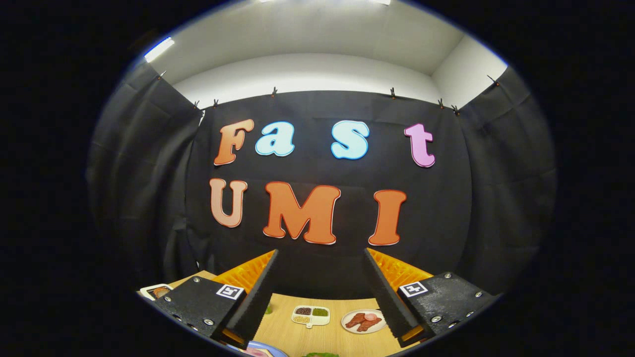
depth order point (216, 272) vs point (444, 214) - farther = point (216, 272)
estimated depth of point (440, 218) (mm) = 673
point (297, 85) distance from viewpoint (mm) = 1212
